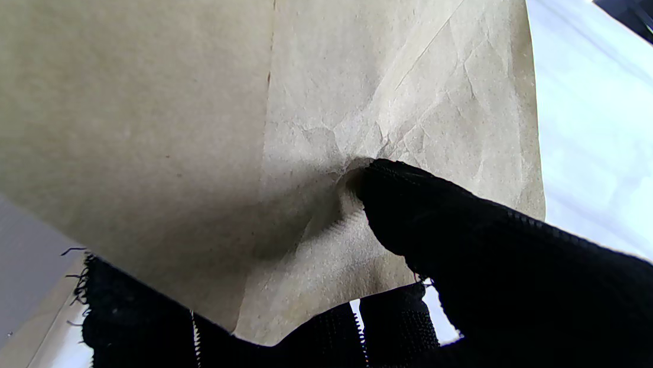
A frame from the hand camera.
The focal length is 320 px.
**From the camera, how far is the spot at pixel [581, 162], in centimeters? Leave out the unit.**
69.7

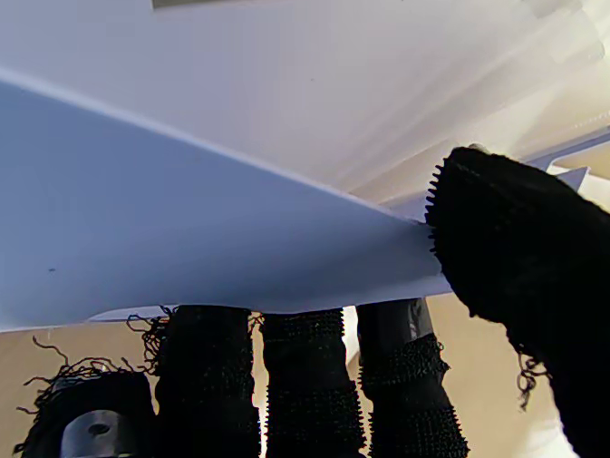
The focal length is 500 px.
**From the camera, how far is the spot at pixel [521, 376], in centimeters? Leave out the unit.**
46.1

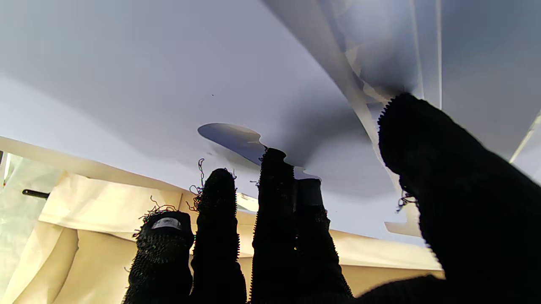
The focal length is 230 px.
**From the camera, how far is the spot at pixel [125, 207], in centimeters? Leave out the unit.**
60.2

